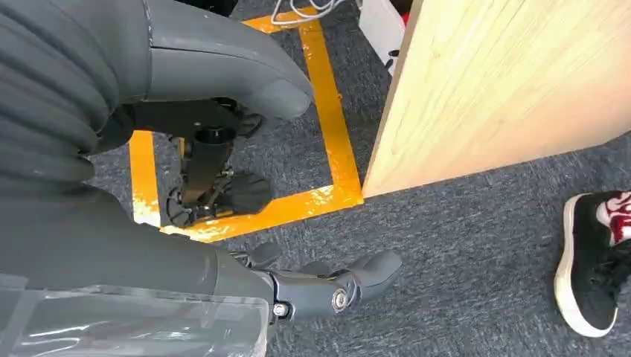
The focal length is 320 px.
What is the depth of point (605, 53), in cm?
35.5
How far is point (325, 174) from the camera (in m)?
0.762
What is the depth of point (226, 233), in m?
0.723
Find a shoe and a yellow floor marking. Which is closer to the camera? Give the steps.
Shoe: pixel (594, 265), depth ≈ 60.5 cm
Yellow floor marking: pixel (330, 198), depth ≈ 74.3 cm
Comparison: 60.5 < 74.3
Closer to the camera: shoe
